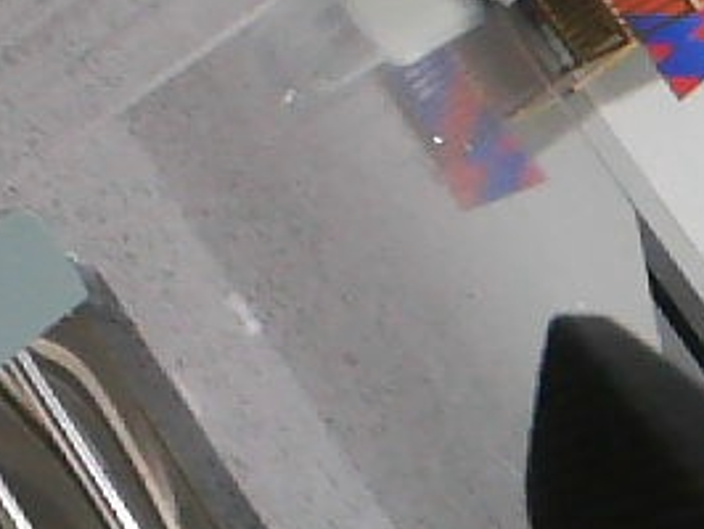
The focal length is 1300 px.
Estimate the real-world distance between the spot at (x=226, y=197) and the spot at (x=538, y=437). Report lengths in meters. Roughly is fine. 0.46m.
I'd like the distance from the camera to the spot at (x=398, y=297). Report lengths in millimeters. 728mm.
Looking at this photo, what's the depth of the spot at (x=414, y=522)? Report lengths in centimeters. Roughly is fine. 57cm.
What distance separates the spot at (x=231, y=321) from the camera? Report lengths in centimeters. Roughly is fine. 51cm.
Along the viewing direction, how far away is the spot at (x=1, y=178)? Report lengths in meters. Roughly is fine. 0.40m.
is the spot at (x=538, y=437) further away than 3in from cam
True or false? True.
